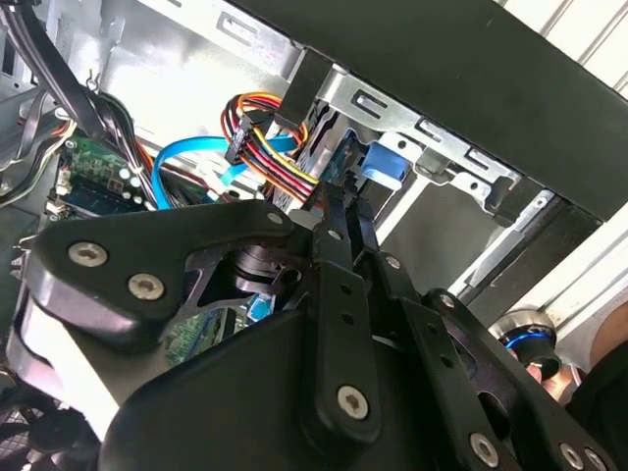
### Depth to point (234, 139), please.
153 mm

### What's the camera's distance to point (79, 153)?
293 mm

### How far into the scene is point (619, 201), counting from the camera?
143 mm

### Which has more distance from the camera: point (305, 393) or point (139, 122)?
Point (139, 122)

### Need depth of point (454, 370) from the camera.
82 mm

### Point (315, 61) — depth?
119 mm

### how far is it point (139, 122) to point (315, 61)
227 mm

